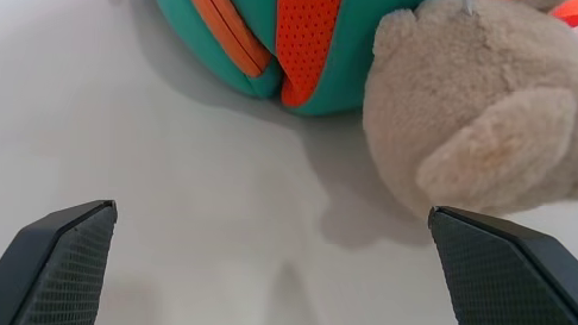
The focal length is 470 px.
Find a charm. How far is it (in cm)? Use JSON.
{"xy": [481, 117], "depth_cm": 13.1}
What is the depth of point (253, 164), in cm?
20.8
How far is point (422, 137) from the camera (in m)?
0.143
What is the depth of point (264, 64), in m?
0.198
